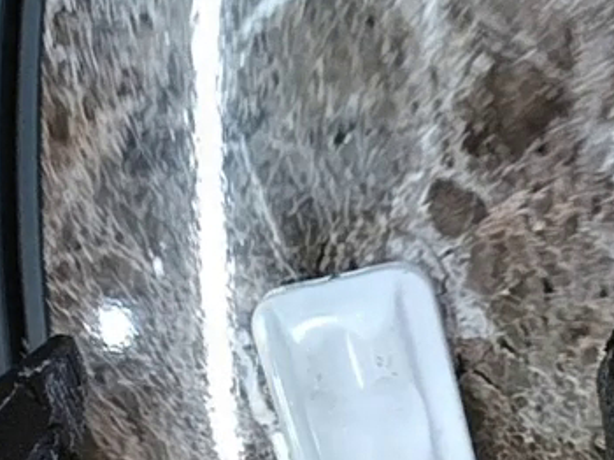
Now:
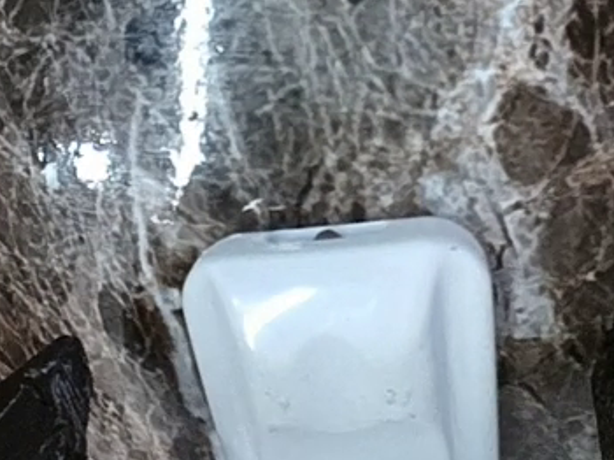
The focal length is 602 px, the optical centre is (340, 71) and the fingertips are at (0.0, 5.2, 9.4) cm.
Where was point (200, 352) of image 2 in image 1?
[264, 355]
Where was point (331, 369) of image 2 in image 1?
[344, 350]
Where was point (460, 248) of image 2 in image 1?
[409, 271]
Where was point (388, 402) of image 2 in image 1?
[379, 365]
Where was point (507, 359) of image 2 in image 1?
[462, 353]
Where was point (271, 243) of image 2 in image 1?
[302, 286]
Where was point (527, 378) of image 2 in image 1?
[478, 366]
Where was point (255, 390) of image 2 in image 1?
[299, 369]
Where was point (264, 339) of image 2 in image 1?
[301, 337]
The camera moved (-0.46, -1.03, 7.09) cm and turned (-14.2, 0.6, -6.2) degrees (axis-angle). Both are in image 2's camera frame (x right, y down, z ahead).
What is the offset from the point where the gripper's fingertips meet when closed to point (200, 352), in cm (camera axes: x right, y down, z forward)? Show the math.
Same point in image 1: (264, 355)
Lens distortion: significant, but it mostly cancels in the depth
With the camera's turn undone = (264, 355) rotated by (14.2, -0.6, 6.2) degrees = (243, 180)
Shift in y = 180 − 352 = -172 px
Pixels from centre = 180 − 71 = 109 px
Depth = (focal length × move down − pixels from centre × move ahead) ÷ shift = (602 × (-1.03) − 109 × 7.09) ÷ (-172) = (-620.06 − 772.81) ÷ (-172) = -1392.87 ÷ (-172) = 8.1 cm
Right of the camera ≈ -2.1 cm
Down from the camera ≈ 4.1 cm
From the fingertips = (right, down, depth) − fingertips = (-2.1, 4.1, 8.1) − (0.0, 5.2, 9.4) = (-2.1, -1.1, -1.3) cm
Is that point where the fingertips would close? maybe
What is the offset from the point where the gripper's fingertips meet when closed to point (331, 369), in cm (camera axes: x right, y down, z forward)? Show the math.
Same point in image 1: (344, 350)
Lens distortion: significant, but it mostly cancels in the depth
With the camera's turn undone = (344, 350) rotated by (14.2, -0.6, 6.2) degrees = (317, 183)
Shift in y = 183 − 369 = -186 px
Pixels from centre = 183 − 71 = 112 px
Depth = (focal length × move down − pixels from centre × move ahead) ÷ shift = (602 × (-1.03) − 112 × 7.09) ÷ (-186) = (-620.06 − 794.08) ÷ (-186) = -1414.14 ÷ (-186) = 7.6 cm
Right of the camera ≈ -0.1 cm
Down from the camera ≈ 4.1 cm
From the fingertips = (right, down, depth) − fingertips = (-0.1, 4.1, 7.6) − (0.0, 5.2, 9.4) = (-0.1, -1.1, -1.8) cm
Is that point where the fingertips would close? maybe
